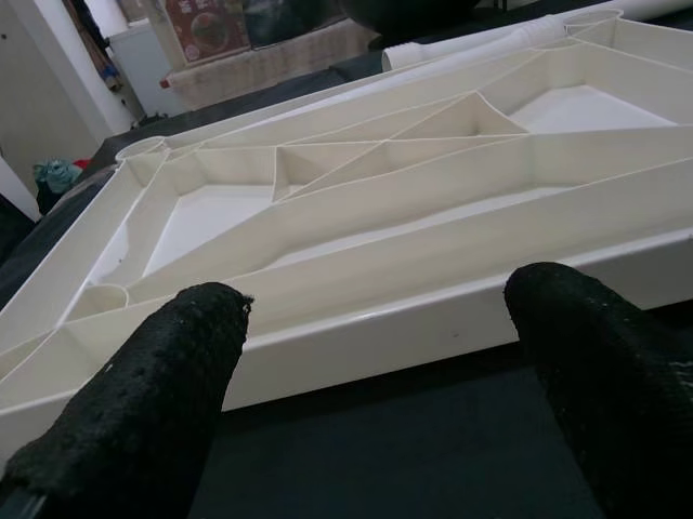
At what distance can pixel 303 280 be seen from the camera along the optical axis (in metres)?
0.175

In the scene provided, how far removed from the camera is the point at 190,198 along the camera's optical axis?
0.358m

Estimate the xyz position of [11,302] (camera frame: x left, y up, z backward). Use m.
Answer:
(0.171, -0.020, -0.219)

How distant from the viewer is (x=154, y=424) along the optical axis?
62 millimetres

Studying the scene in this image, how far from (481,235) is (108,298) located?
0.189 meters

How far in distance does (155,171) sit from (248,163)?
0.098m

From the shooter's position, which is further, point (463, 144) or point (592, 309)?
point (463, 144)

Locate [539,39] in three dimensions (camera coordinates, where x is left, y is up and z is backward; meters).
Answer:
(-0.164, 0.196, -0.387)

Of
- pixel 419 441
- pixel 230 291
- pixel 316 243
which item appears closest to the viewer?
pixel 230 291

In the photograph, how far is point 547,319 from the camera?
0.281 feet

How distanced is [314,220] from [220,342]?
6.38 inches

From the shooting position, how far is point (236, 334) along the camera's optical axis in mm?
96

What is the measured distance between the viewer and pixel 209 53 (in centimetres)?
101.5

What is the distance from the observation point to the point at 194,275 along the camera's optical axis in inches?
8.64

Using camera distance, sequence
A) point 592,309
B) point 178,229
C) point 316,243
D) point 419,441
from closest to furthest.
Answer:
1. point 592,309
2. point 419,441
3. point 316,243
4. point 178,229

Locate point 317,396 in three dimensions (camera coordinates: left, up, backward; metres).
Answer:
(0.014, -0.054, -0.179)

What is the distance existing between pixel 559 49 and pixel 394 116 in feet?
0.442

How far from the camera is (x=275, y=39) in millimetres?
1003

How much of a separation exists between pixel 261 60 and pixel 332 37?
172mm

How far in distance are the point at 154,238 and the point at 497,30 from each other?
34.1cm

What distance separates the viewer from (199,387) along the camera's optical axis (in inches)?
2.95

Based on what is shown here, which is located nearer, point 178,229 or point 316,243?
point 316,243

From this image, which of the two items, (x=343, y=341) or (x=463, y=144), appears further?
(x=463, y=144)
